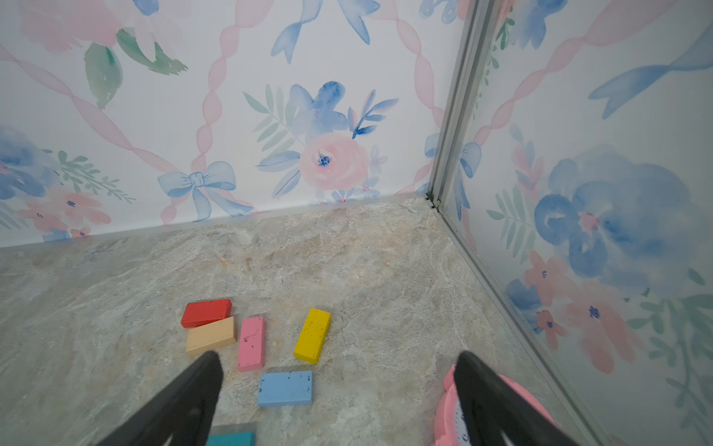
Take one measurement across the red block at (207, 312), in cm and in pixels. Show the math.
Real size: about 6.4 cm
Edges: (183, 316), (231, 309)
Apparent size = sqrt((231 - 183)^2 + (316 - 309)^2) = 49 px
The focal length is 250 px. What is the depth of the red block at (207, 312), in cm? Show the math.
Distance from the camera = focal length * real size / apparent size = 250 * 6.4 / 49 = 32.7 cm
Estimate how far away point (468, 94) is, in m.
0.452
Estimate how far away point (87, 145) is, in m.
0.422
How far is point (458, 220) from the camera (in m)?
0.536
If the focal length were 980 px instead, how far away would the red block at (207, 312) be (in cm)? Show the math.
Distance from the camera = focal length * real size / apparent size = 980 * 6.4 / 49 = 128.0 cm
